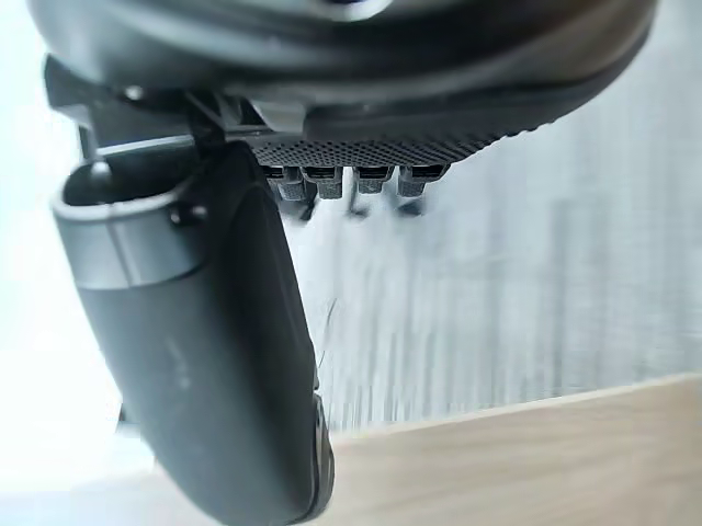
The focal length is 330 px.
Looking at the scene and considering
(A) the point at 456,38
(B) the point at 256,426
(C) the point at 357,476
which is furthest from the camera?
(C) the point at 357,476

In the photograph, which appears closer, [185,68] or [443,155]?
[185,68]

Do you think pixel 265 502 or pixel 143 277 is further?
pixel 265 502

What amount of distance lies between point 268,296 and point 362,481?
0.14 meters

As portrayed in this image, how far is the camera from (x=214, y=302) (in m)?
0.05

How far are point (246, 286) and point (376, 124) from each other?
0.118ft

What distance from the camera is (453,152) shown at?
0.08m

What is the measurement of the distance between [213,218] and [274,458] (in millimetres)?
51

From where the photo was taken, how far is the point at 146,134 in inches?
1.95

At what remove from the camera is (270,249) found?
63 millimetres

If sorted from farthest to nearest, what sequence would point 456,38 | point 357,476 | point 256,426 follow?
point 357,476 > point 256,426 > point 456,38

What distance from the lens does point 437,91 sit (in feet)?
0.16

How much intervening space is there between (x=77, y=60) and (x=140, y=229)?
2.6cm

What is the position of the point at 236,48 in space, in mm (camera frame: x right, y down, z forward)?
(-15, -28, 42)

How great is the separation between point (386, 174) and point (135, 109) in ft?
0.26

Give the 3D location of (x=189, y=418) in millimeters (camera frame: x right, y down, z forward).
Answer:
(-30, 27, 59)

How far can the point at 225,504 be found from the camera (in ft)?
0.23

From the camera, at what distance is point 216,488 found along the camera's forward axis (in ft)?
0.22

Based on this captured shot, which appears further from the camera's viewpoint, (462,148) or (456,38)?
(462,148)

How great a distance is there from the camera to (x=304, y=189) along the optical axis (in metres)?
0.13

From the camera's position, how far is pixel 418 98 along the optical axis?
0.167ft

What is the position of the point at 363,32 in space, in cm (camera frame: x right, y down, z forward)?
(0.1, -2.9, 4.2)

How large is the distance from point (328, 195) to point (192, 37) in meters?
0.10
